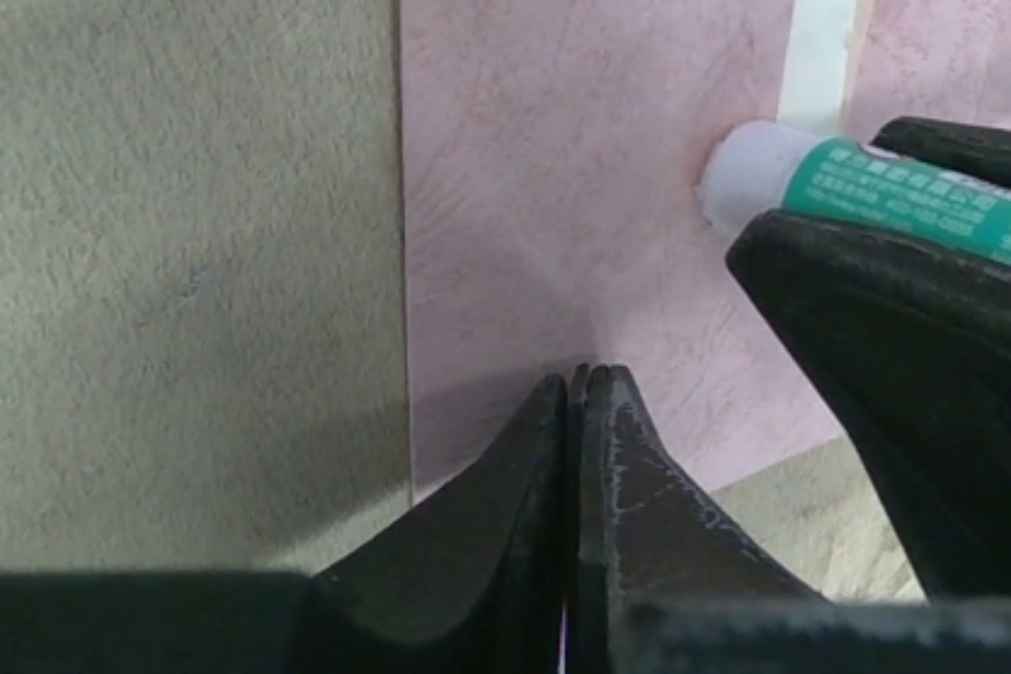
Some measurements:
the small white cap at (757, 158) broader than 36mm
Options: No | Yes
No
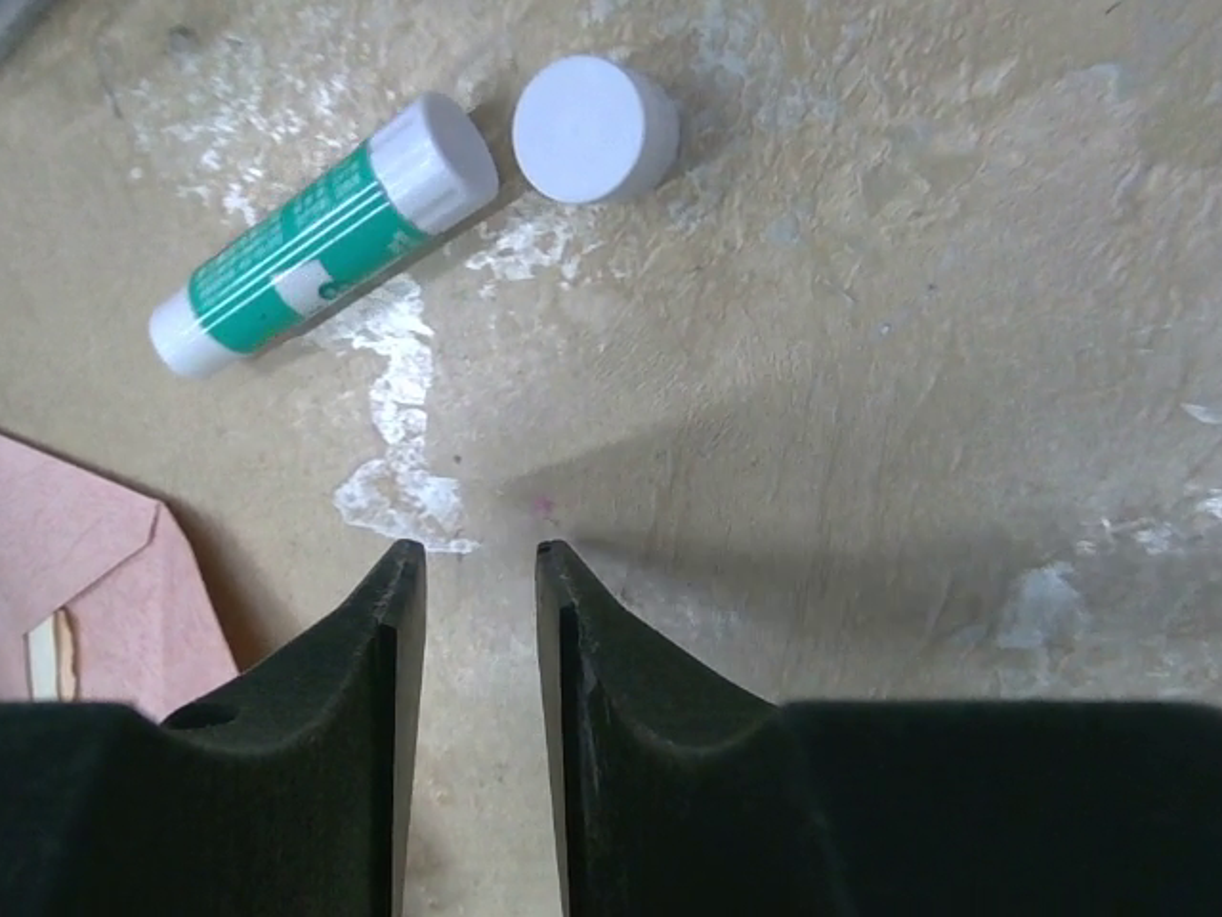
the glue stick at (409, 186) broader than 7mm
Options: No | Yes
Yes
